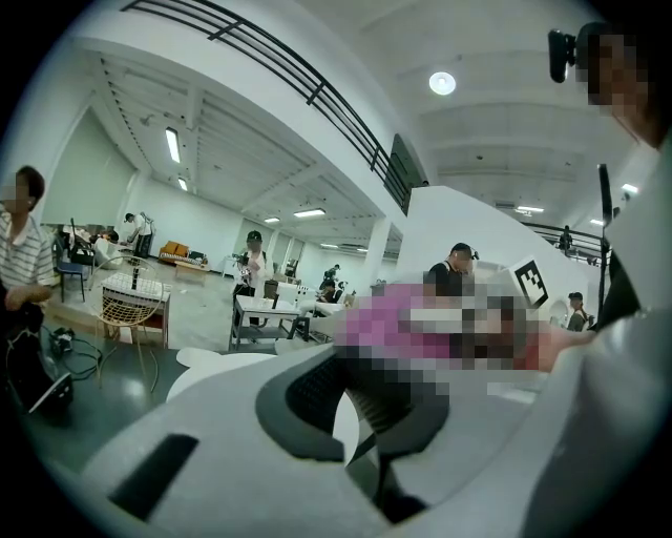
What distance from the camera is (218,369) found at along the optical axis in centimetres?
39.2
